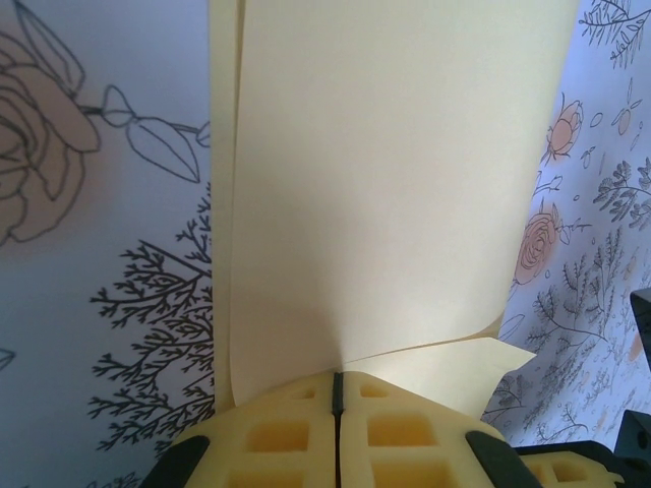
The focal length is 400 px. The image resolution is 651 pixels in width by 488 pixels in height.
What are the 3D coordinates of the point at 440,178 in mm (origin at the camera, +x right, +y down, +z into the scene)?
(26, -16, 94)

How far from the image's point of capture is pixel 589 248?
0.552ft

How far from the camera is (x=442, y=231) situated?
10.0cm

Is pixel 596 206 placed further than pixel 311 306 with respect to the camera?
Yes

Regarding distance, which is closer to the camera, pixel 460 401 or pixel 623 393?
pixel 460 401

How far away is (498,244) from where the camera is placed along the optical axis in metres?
0.119

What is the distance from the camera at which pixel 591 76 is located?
0.408 ft

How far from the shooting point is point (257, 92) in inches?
2.44

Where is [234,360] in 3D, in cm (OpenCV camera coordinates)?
(-1.8, 2.2, 7.5)

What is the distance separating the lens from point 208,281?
0.067 m

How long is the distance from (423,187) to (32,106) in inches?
2.85

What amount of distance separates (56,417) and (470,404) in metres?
0.129

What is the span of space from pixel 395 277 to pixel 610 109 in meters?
0.111

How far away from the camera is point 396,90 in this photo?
0.256ft

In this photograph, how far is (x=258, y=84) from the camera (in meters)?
0.062

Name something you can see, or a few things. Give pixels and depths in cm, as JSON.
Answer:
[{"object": "paper", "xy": [387, 183], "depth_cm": 8.4}]

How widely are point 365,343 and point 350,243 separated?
0.090 ft

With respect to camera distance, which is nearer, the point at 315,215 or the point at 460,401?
the point at 315,215
